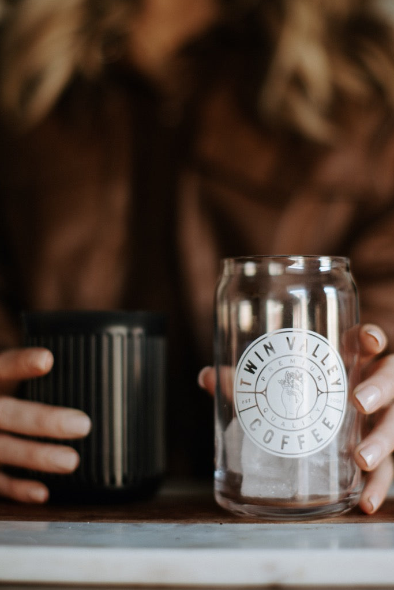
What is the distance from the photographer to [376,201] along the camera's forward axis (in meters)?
0.90

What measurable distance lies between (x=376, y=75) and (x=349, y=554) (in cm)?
75

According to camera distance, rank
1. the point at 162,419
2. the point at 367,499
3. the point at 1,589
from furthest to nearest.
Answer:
the point at 162,419 → the point at 367,499 → the point at 1,589

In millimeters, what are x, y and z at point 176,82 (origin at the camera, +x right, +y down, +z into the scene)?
(-30, -311, 907)

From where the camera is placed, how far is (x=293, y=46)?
0.90 metres

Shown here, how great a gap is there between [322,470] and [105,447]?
0.56ft

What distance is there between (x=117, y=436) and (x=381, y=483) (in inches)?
8.1

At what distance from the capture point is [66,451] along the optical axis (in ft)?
1.59

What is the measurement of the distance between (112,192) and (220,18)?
31cm

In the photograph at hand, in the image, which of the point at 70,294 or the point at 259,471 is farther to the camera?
the point at 70,294

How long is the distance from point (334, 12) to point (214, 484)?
754 millimetres

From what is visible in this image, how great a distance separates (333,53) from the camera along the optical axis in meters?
0.92

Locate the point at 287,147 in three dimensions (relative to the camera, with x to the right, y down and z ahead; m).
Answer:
(0.13, -0.21, 0.89)

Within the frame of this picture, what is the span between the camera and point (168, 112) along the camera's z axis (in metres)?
0.90

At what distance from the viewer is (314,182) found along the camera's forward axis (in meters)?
0.89

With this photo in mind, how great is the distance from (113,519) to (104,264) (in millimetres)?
497

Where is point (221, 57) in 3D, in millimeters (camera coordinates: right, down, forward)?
(36, -347, 909)

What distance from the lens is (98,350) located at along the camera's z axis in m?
0.49

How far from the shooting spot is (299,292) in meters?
0.42

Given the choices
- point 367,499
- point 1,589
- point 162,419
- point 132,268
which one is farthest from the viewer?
point 132,268

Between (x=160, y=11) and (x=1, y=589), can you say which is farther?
(x=160, y=11)

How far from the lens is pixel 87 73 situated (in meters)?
0.93

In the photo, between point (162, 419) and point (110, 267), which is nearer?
point (162, 419)
